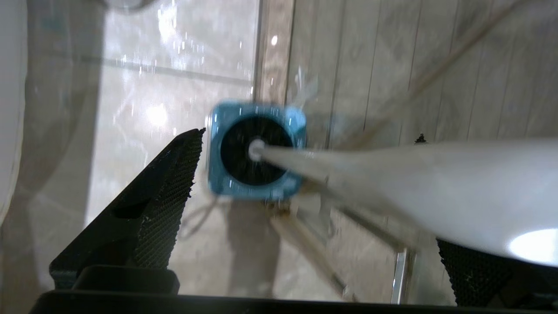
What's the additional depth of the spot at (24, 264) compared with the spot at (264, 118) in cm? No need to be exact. 10 centimetres
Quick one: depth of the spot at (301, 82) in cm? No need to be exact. 44 centimetres
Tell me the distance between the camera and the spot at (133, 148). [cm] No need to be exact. 42 centimetres
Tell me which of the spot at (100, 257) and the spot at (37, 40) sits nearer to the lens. the spot at (100, 257)
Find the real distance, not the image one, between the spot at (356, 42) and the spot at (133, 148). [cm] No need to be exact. 39 centimetres
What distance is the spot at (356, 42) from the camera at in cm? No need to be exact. 46 centimetres
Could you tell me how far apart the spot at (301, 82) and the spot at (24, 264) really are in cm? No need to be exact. 48 centimetres
